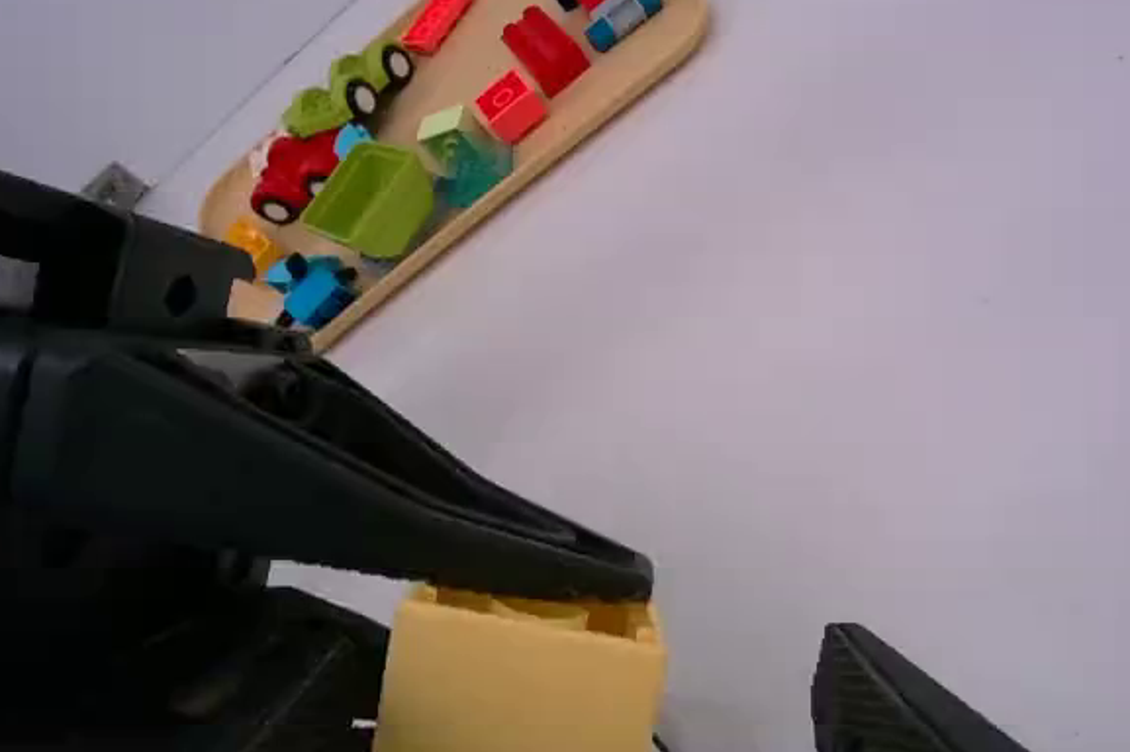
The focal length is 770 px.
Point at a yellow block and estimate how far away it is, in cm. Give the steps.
Location: (519, 700)
Edge pixels: (385, 676), (656, 717)
Apparent span = sqrt((656 - 385)**2 + (717 - 676)**2) = 274 px
True span ~ 3.2 cm
Distance = focal length * true span / apparent span = 770 * 3.2 / 274 = 9.0 cm
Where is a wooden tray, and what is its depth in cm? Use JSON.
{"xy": [684, 30], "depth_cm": 43.0}
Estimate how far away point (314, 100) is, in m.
0.54
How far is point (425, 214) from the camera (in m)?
0.45
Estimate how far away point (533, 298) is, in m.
0.39
